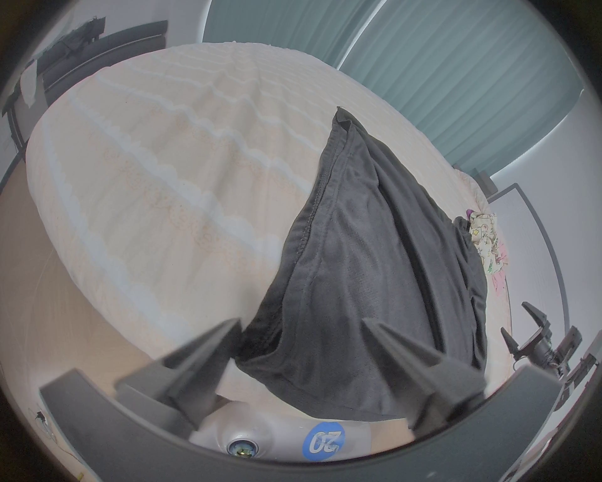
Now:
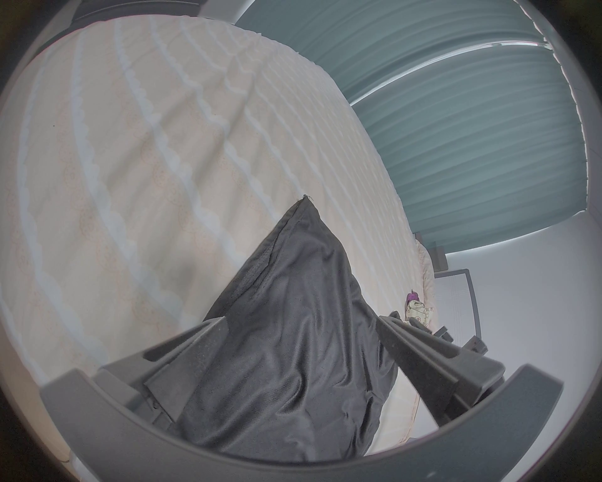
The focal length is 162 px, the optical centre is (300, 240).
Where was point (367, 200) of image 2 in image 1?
[387, 126]
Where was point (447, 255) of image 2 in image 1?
[492, 177]
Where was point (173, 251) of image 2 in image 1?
[253, 132]
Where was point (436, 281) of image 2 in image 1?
[491, 204]
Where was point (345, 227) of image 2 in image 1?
[376, 138]
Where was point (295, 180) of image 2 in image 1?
[319, 107]
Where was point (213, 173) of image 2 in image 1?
[262, 103]
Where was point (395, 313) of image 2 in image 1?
[460, 218]
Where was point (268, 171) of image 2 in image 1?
[297, 103]
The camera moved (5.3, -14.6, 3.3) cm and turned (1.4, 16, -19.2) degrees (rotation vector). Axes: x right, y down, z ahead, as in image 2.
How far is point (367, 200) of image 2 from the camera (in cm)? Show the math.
In image 1: (387, 126)
Lens distortion: too large to triangulate
Depth by eye: about 48.5 cm
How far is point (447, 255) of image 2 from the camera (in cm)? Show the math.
In image 1: (492, 177)
Lens distortion: too large to triangulate
Depth by eye: about 142.4 cm
